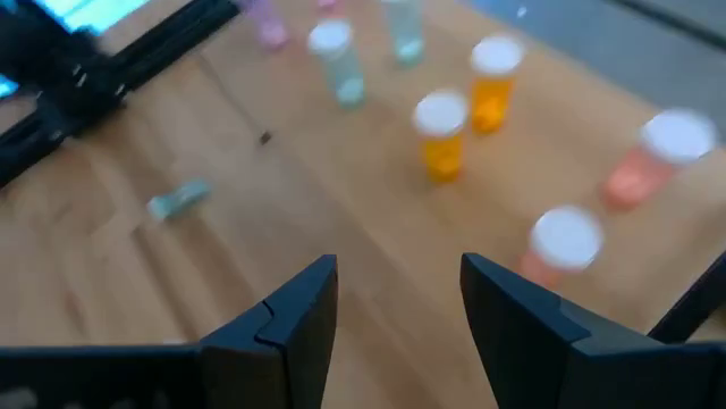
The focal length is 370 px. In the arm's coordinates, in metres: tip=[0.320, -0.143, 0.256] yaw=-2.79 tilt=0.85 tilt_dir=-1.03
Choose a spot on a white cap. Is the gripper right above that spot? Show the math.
White cap: at (565, 238)
Going straight down, the gripper lands at: (441, 350)
Gap right in the image ≈ 0.063 m
Gap up in the image ≈ 0.026 m
Image right, in the arm's axes = (cos(yaw), sin(yaw)) = (cos(-2.79), sin(-2.79)) = (-0.939, -0.344)
Image up, in the arm's axes = (-sin(yaw), cos(yaw)) = (0.344, -0.939)
Move = gap right * image right + gap up * image up = 0.063 * (-0.939, -0.344) + 0.026 * (0.344, -0.939) = (-0.050, -0.046) m
Goal = tip + move = (0.320, -0.143) + (-0.050, -0.046) = (0.270, -0.189) m
Distance to move = sqrt((-0.050)^2 + (-0.046)^2) = 0.068 m
Lined up (within 0.02 m)? 0.068 >= 0.02, so no
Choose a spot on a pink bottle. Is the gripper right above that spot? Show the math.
Pink bottle: at (678, 135)
Going straight down, the gripper lands at: (441, 350)
Gap right in the image ≈ 0.121 m
Gap up in the image ≈ 0.072 m
Image right, in the arm's axes = (cos(yaw), sin(yaw)) = (cos(-2.79), sin(-2.79)) = (-0.939, -0.344)
Image up, in the arm's axes = (-sin(yaw), cos(yaw)) = (0.344, -0.939)
Move = gap right * image right + gap up * image up = 0.121 * (-0.939, -0.344) + 0.072 * (0.344, -0.939) = (-0.089, -0.109) m
Goal = tip + move = (0.320, -0.143) + (-0.089, -0.109) = (0.231, -0.252) m
Distance to move = sqrt((-0.089)^2 + (-0.109)^2) = 0.141 m
Lined up (within 0.02 m)? 0.141 >= 0.02, so no
